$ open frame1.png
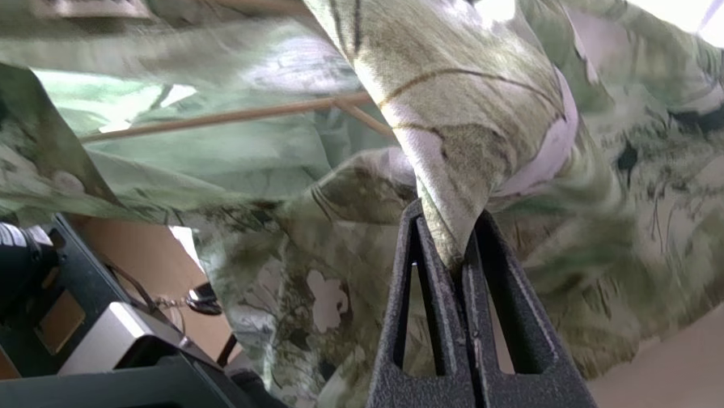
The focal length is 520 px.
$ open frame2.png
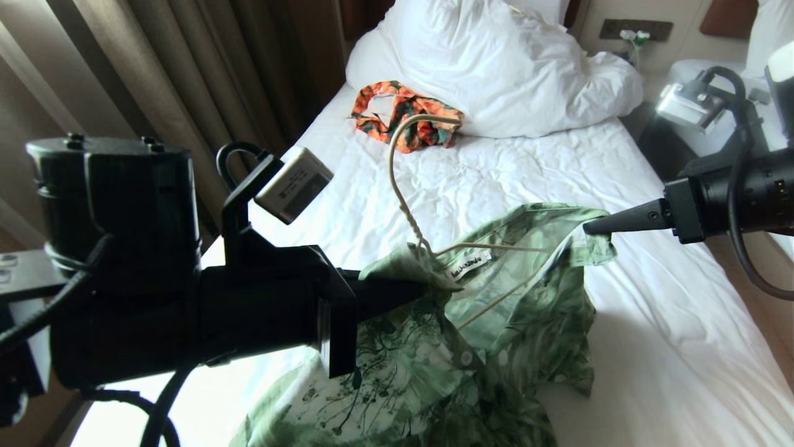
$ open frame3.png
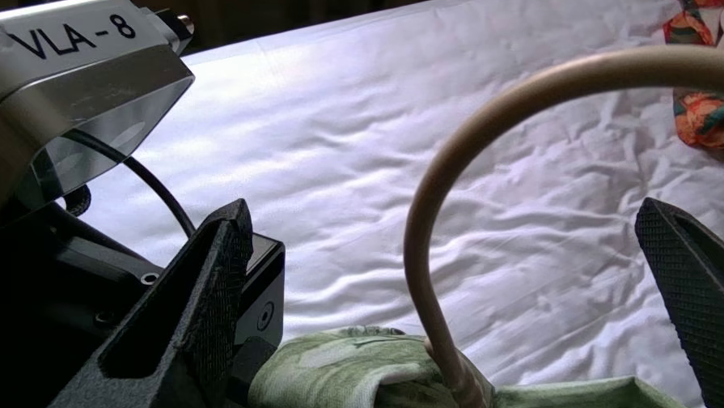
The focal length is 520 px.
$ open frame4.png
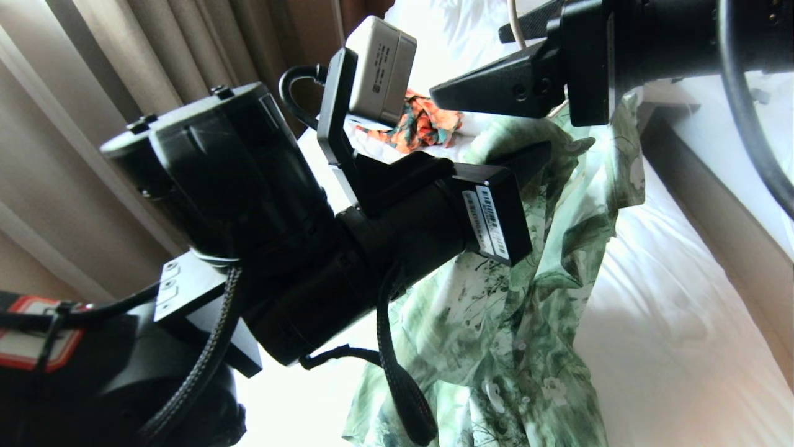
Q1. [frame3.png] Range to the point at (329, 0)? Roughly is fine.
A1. About 1724 mm

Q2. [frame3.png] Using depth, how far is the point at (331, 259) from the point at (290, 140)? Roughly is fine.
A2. About 176 mm

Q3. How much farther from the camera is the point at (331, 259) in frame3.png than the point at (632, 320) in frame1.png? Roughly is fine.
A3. 304 mm

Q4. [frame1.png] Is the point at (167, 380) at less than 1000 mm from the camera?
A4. Yes

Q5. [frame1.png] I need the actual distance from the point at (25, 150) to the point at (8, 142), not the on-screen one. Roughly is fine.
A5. About 6 mm

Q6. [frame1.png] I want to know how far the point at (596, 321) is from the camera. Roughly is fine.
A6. About 297 mm

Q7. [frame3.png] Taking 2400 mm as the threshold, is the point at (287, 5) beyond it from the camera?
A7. No

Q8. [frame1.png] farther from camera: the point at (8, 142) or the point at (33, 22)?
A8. The point at (8, 142)

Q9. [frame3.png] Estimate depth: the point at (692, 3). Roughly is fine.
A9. About 869 mm

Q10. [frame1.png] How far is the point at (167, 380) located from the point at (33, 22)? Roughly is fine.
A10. About 399 mm

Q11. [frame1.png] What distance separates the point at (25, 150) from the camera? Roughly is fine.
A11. About 221 mm

